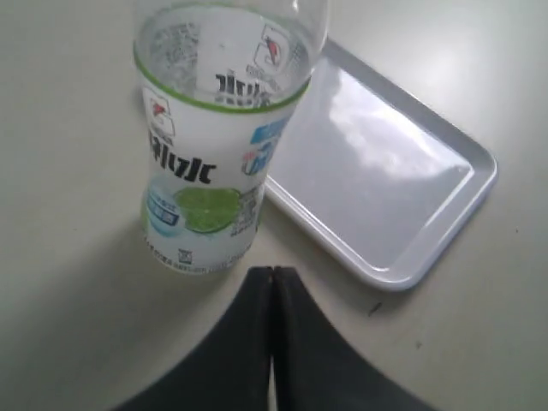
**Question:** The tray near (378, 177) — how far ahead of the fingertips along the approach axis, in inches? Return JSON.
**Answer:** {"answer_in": 8.3}

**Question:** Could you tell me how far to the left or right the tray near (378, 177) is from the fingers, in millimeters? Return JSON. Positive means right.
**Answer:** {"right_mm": 81}

